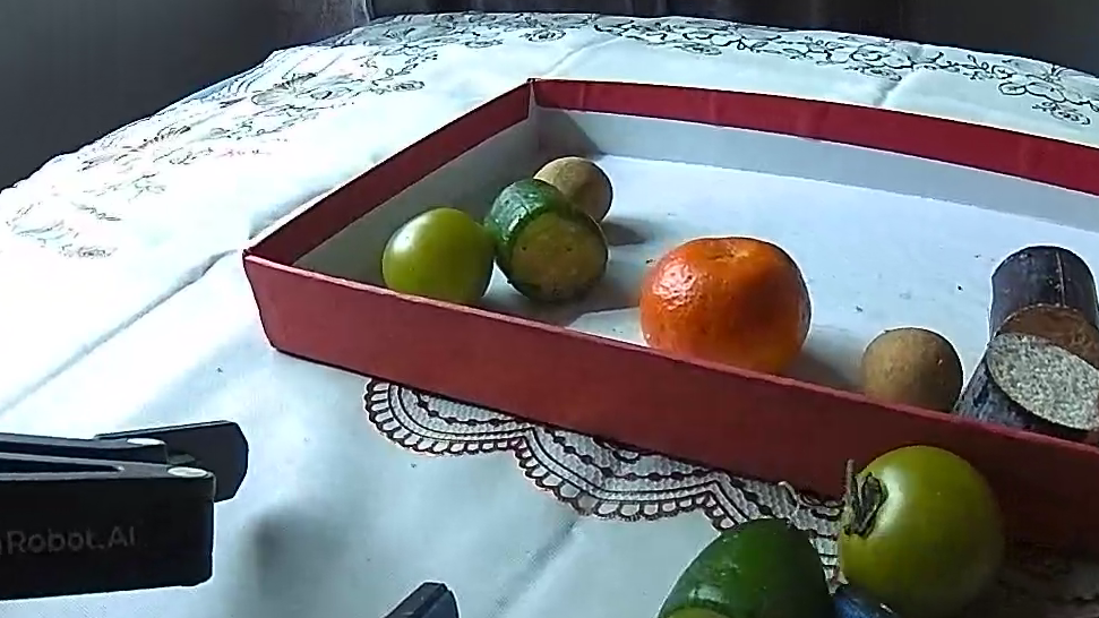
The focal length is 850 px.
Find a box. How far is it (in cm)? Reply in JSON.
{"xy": [898, 213], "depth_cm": 31.2}
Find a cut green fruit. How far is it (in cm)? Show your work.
Pixel: (551, 254)
Endpoints: (494, 201), (592, 287)
Size in pixels = √((592 - 494)² + (287 - 201)²) = 130 px
Actual size ≈ 4.2 cm
Depth = focal length × actual size / size in pixels = 850 × 4.2 / 130 = 27.5 cm
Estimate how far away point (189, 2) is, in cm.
75.2
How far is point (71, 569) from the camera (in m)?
0.108
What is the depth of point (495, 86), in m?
0.483
